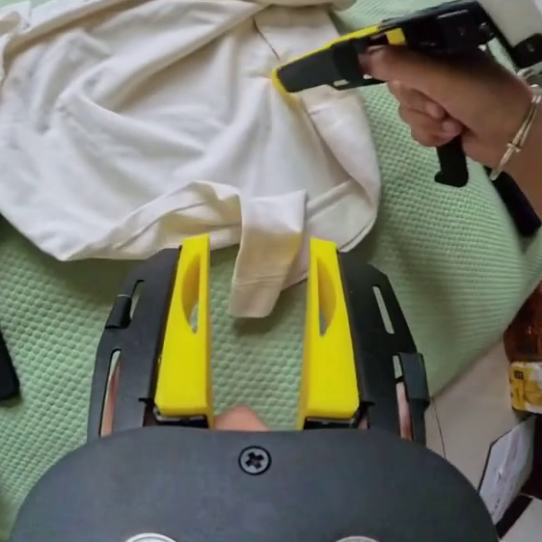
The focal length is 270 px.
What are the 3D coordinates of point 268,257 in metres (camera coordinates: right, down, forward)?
(-0.002, -0.009, 0.194)

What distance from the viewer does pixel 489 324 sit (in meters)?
0.282

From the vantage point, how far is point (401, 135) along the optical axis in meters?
0.264

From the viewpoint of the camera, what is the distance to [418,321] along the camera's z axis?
0.242 m

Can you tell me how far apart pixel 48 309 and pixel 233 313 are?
0.487 ft

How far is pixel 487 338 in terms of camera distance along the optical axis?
0.287 metres

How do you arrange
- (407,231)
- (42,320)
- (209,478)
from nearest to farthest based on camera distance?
(209,478)
(42,320)
(407,231)

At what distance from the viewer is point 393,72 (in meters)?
0.125

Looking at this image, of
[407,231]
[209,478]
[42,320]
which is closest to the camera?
[209,478]

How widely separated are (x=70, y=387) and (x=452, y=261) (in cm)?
38.3

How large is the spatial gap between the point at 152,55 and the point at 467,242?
1.261 feet

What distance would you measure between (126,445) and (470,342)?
354 millimetres

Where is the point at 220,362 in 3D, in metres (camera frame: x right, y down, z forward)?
(-0.038, 0.070, 0.199)

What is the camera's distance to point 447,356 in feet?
0.844

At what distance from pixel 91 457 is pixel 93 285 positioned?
0.553ft

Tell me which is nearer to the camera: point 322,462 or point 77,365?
point 322,462

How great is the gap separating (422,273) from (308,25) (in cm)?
30.5

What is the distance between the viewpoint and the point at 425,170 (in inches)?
10.50

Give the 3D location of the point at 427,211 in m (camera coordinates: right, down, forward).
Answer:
(0.170, -0.062, 0.261)

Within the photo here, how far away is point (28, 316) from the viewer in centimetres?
16.0

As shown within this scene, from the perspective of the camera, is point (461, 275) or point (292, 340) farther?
point (461, 275)

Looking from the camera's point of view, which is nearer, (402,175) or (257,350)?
(257,350)

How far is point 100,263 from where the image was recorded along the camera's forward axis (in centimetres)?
18.1
